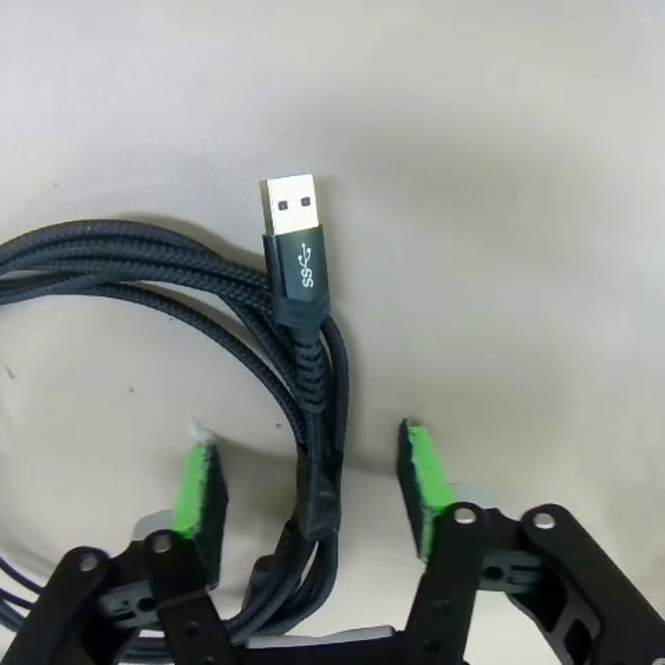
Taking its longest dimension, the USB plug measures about 1.4 in.
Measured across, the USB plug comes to 0.5 in.
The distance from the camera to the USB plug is 4.2 in.
